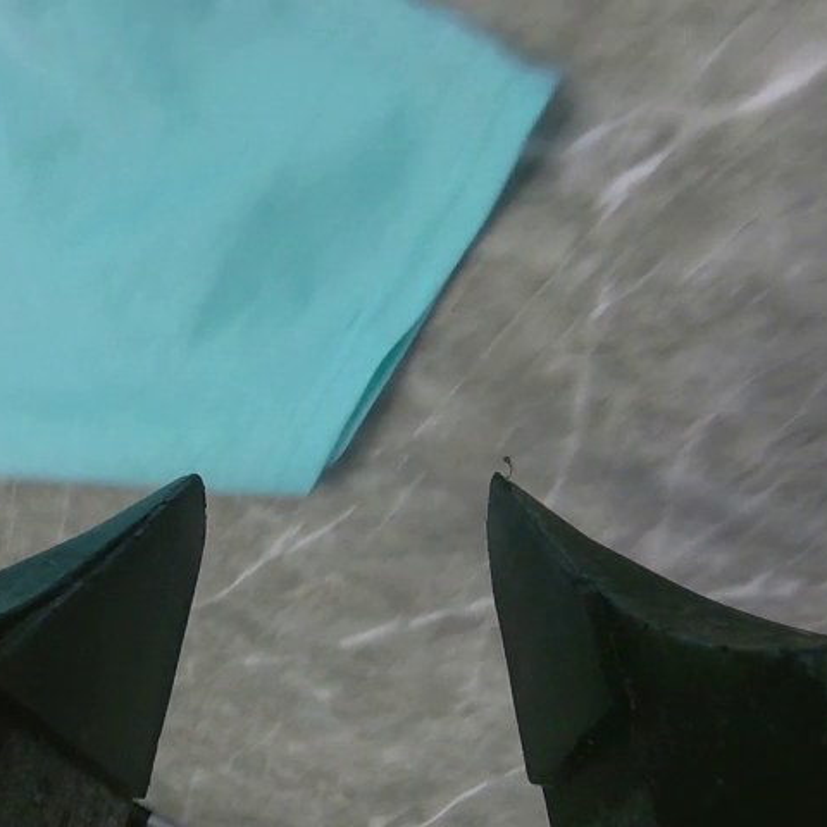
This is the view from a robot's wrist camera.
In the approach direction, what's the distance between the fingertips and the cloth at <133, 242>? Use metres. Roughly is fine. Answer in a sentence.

The along-axis distance from the fingertips to the cloth at <133, 242> works out to 0.10 m.

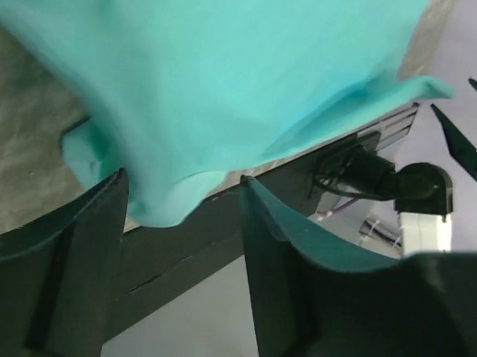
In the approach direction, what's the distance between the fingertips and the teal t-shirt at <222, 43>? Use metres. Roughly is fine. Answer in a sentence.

The along-axis distance from the fingertips to the teal t-shirt at <222, 43> works out to 0.15 m.

